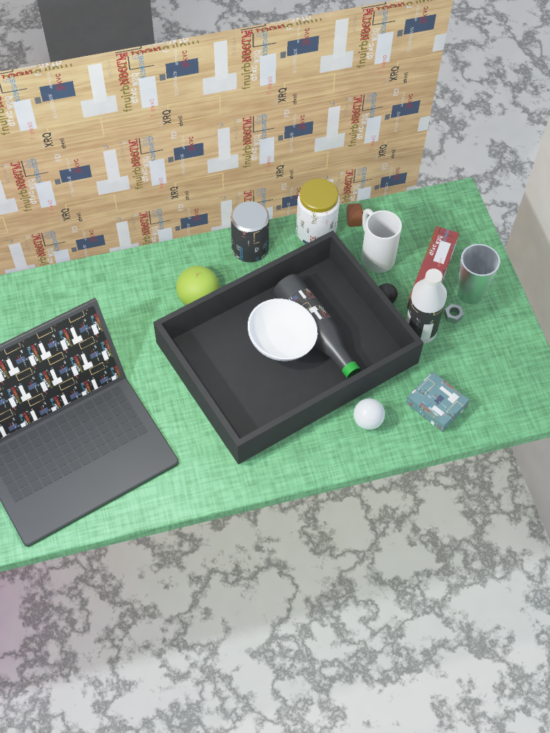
1. The laptop at pixel (70,425) is how far from the camera? I need it in metres.
In this image, the depth of the laptop at pixel (70,425) is roughly 2.01 meters.
2. The bottle at pixel (323,321) is how far from the camera? I need it in metres.
In this image, the depth of the bottle at pixel (323,321) is roughly 2.06 meters.
3. The ball at pixel (369,414) is how far from the camera? I need it in metres.
In this image, the depth of the ball at pixel (369,414) is roughly 1.98 meters.
4. The surface at (291,208) is how far from the camera? I need it in metres.
In this image, the depth of the surface at (291,208) is roughly 2.69 meters.
5. The surface at (83,526) is how far from the camera? I need it in metres.
In this image, the depth of the surface at (83,526) is roughly 1.92 meters.
6. The nut at pixel (453,318) is how far from the camera? I need it in metres.
In this image, the depth of the nut at pixel (453,318) is roughly 2.13 meters.
